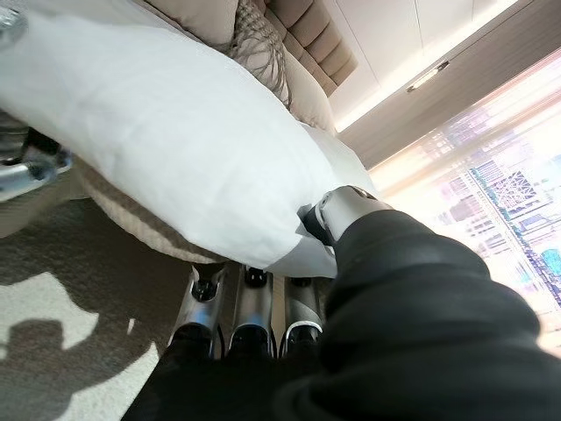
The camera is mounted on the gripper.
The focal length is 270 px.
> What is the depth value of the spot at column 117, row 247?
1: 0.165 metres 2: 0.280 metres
2
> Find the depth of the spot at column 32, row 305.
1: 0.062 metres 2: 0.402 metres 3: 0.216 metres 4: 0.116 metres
3
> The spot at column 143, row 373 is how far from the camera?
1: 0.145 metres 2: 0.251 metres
2
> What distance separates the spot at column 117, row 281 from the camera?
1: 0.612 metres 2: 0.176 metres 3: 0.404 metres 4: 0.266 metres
4
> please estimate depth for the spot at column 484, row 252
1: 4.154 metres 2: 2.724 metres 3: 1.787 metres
3
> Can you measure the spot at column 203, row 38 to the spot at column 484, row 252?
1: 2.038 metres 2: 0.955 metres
1
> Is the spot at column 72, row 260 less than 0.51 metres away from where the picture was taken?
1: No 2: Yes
2
